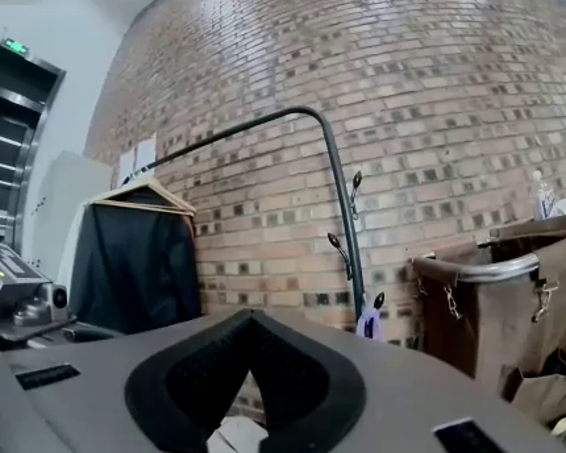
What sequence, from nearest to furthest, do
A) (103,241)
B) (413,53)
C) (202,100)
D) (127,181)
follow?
(103,241), (413,53), (127,181), (202,100)

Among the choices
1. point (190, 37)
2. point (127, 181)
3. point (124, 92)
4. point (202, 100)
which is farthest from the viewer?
point (124, 92)

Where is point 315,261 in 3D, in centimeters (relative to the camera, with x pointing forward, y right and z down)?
(71.8, 11.6, 12.5)

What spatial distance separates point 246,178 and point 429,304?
77.4 cm

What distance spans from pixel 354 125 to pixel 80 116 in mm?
2851

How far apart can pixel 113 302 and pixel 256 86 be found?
3.712 ft

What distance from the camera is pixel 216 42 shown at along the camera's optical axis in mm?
987

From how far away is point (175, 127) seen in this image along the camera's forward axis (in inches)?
39.26

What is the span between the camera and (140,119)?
114.2cm

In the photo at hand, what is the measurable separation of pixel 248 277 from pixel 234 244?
5.77 inches

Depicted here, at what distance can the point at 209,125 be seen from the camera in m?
0.92

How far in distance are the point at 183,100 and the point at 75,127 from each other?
5.863 ft

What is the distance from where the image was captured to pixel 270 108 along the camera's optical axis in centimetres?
81.8

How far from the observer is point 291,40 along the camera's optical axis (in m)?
0.82

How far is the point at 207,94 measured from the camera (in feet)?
3.11

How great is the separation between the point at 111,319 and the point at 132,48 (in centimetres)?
299.0

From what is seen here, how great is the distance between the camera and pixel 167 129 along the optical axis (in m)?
1.02

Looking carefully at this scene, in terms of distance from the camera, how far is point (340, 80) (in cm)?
73.3

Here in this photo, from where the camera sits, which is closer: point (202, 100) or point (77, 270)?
point (77, 270)

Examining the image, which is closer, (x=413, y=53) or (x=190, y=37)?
(x=413, y=53)

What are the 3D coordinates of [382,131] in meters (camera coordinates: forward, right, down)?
(0.675, 0.383, -0.349)

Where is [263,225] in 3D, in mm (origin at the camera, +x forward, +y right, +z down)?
(785, -75, -2)

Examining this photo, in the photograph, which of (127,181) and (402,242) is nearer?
(402,242)
